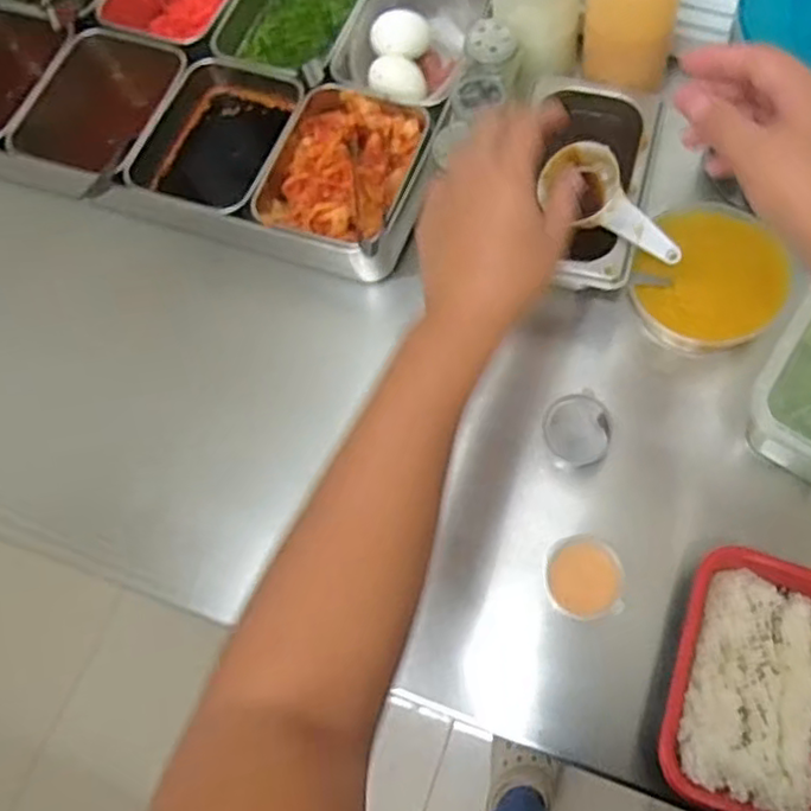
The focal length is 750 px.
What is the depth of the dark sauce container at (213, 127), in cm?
60.9
